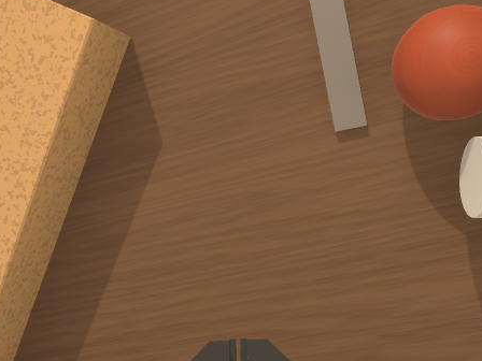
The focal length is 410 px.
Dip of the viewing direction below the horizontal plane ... 77 degrees
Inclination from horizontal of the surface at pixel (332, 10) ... 0 degrees
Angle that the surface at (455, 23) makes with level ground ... 36 degrees
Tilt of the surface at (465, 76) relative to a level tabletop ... 21 degrees
